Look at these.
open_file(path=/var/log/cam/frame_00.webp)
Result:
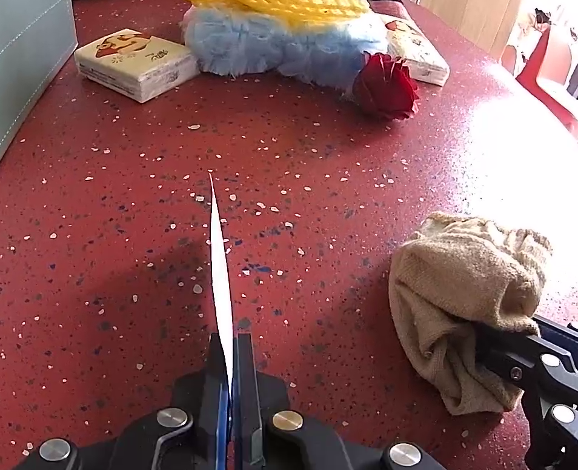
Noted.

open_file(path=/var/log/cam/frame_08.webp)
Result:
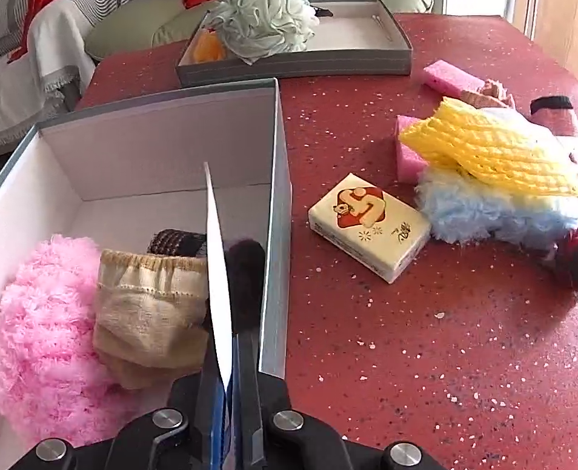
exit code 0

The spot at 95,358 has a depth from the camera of 0.16 m.
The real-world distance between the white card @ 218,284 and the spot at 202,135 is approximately 0.18 m.
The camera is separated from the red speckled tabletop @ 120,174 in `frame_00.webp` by 0.17 m.
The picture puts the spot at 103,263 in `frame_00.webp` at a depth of 0.14 m.
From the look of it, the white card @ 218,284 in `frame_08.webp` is 0.11 m from the camera.
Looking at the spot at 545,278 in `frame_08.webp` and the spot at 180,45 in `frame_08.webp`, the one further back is the spot at 180,45 in `frame_08.webp`.
